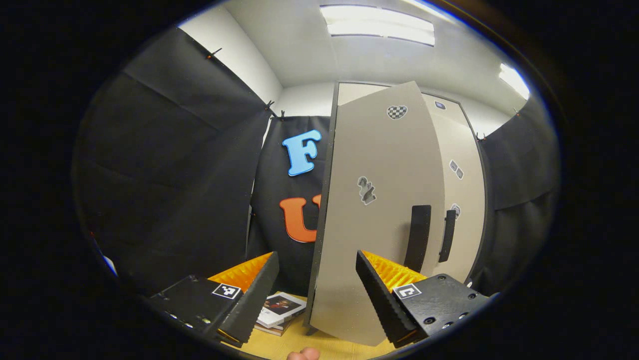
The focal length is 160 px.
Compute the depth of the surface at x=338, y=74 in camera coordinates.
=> Estimated at 1.549 meters.
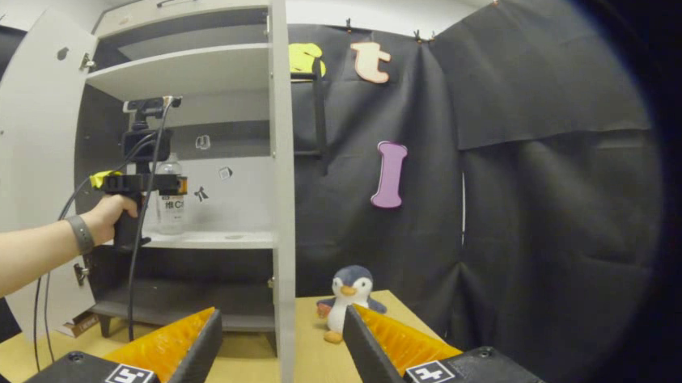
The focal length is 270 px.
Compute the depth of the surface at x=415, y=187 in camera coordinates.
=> Estimated at 1.106 meters.
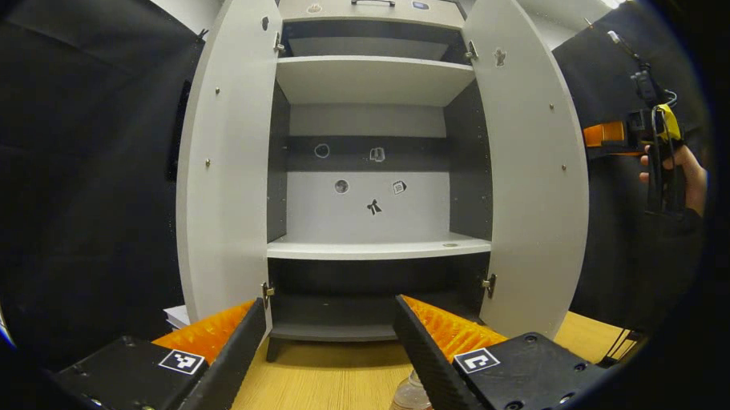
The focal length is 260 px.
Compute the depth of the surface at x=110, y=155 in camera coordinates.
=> Estimated at 0.456 meters.
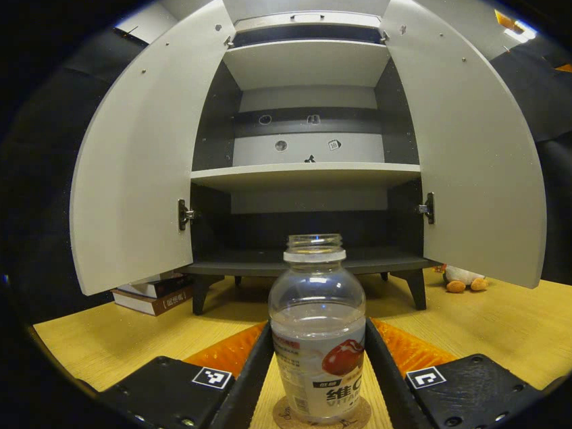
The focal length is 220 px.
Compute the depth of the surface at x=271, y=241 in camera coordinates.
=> Estimated at 0.637 meters.
